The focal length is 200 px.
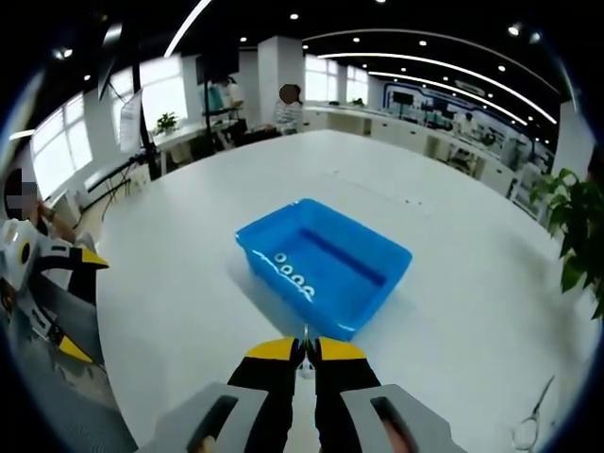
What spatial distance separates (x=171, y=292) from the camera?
8.43 inches

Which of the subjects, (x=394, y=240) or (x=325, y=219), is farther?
(x=394, y=240)

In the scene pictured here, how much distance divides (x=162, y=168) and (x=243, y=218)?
1889 mm

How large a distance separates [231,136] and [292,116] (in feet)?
2.52

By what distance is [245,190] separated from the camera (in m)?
0.42

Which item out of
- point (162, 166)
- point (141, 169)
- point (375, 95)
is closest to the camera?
point (141, 169)

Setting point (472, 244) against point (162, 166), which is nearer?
point (472, 244)

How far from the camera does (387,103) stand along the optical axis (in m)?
5.06

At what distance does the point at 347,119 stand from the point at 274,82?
5.558 ft

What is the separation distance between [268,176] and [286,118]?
75.41 inches

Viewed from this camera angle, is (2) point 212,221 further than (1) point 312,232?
Yes

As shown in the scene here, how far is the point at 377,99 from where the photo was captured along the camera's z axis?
5.05 m

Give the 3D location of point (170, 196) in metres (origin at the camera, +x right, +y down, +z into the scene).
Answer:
(-0.341, -0.118, 0.419)

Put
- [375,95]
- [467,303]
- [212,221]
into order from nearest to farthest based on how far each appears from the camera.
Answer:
[467,303]
[212,221]
[375,95]

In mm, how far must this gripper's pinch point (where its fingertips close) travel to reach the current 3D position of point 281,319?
78

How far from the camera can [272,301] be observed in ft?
0.70

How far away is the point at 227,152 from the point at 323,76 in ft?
18.27

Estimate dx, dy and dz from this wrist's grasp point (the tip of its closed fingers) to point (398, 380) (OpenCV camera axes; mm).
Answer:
(86, 69, 15)

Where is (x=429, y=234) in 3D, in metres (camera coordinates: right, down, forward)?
(0.222, -0.015, 0.303)

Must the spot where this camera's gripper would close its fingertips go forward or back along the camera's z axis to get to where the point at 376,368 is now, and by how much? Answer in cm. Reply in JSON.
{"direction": "forward", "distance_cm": 2.8}

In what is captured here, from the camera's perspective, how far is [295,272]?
0.798 feet

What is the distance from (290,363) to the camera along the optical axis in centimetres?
7.3

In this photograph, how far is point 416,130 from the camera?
6.085 feet

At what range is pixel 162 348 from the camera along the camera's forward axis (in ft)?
0.51

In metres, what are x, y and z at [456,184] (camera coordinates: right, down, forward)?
(0.511, -0.196, 0.505)

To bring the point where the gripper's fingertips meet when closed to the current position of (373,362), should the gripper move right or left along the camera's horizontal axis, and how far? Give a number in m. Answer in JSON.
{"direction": "right", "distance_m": 0.062}

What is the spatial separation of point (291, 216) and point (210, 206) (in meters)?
0.20
